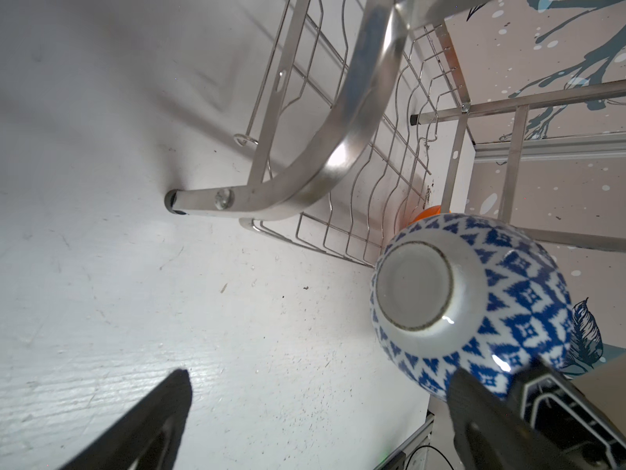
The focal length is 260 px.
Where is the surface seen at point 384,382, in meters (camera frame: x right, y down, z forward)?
(0.127, 0.244, 0.472)

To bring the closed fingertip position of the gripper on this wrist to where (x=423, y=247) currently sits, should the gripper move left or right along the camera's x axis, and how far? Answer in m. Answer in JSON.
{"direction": "right", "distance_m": 0.060}

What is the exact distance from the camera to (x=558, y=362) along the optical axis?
0.425 feet

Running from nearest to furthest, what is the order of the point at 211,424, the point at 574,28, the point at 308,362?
the point at 211,424 < the point at 308,362 < the point at 574,28

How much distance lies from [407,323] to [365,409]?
1.207ft

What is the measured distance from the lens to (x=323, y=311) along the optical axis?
12.56 inches

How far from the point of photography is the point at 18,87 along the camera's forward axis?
126mm

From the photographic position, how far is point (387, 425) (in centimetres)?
50.8

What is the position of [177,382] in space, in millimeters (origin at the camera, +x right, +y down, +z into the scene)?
(-44, 45, 88)

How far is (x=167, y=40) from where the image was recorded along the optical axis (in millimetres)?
166

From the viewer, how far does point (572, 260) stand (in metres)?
0.614

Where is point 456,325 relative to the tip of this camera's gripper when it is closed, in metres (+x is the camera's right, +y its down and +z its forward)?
(0.070, -0.007, 0.035)

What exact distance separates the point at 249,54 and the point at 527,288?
234 mm

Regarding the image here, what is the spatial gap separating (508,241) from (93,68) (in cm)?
24.0

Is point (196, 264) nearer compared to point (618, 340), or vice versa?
point (196, 264)

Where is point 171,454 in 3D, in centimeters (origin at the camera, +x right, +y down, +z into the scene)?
(-4.4, 6.4, 8.5)

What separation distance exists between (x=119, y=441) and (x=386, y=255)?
0.468 ft

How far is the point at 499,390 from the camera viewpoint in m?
0.131

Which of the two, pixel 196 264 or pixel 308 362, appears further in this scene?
pixel 308 362

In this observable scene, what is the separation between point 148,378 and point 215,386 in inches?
2.25

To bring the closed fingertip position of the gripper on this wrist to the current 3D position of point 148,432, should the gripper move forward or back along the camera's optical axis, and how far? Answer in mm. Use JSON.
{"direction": "back", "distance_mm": 21}

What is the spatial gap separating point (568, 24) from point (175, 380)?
666 mm

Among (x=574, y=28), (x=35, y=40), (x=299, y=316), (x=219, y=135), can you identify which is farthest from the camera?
(x=574, y=28)

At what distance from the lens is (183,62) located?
6.86 inches

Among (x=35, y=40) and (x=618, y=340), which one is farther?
(x=618, y=340)

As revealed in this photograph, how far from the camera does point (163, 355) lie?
19.2 cm

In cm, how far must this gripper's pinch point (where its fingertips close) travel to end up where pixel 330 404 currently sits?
31.0
